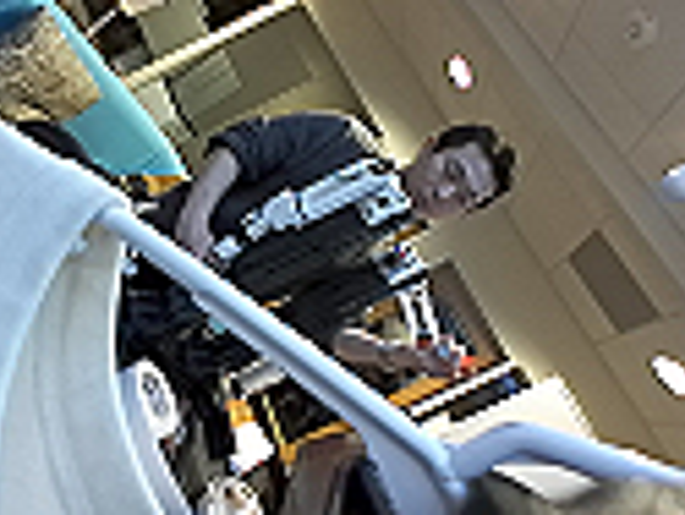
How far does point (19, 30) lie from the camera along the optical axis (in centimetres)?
133.6

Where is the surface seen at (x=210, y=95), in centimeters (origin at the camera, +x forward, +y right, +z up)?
(410.3, -110.6, 135.6)

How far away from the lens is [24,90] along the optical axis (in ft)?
4.52

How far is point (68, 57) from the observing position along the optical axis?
145.8 centimetres

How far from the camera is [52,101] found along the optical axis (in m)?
1.46

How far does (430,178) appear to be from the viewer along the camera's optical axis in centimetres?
105.9

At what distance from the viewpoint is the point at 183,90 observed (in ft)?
13.48

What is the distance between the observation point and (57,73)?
56.49 inches

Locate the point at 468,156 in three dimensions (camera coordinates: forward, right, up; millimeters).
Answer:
(1050, 263, 212)

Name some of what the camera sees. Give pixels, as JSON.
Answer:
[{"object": "white hanger", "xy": [276, 342]}]

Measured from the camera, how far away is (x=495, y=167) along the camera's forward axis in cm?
106.1
